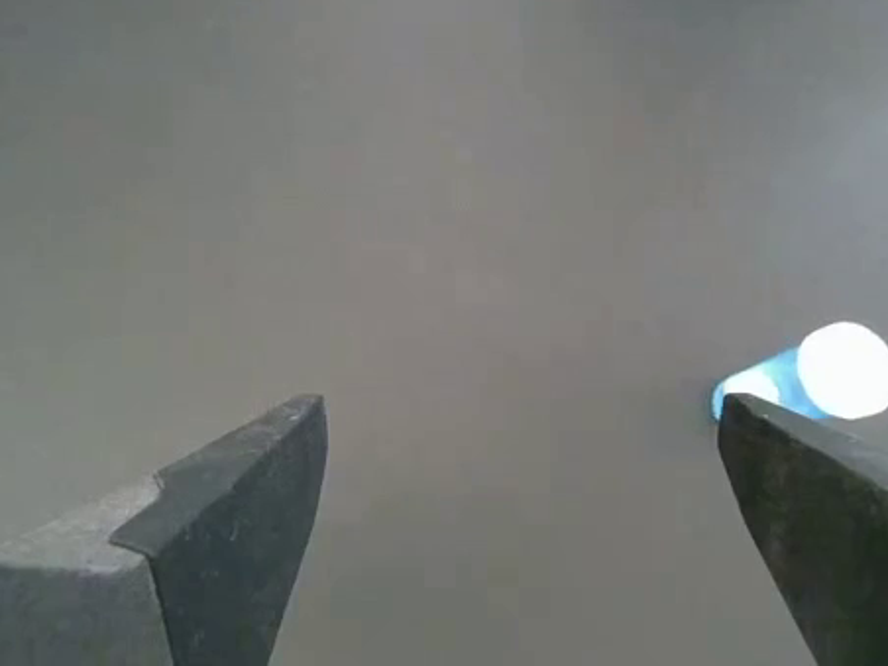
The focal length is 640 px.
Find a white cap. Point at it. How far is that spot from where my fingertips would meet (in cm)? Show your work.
Where the fingertips would meet: at (519, 429), depth ≈ 11.0 cm
White cap: at (845, 362), depth ≈ 18.2 cm
Forward = object depth - fingertip depth = 18.2 - 11.0 = 7.2 cm
Right of the fingertips ≈ 10.1 cm
Down from the fingertips ≈ -0.6 cm
Total distance = √(forward² + right² + down²) = √(7.2² + 10.1² + (-0.6)²) = 12.4 cm
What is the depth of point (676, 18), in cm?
29.9
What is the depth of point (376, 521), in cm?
21.0
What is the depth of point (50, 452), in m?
0.202
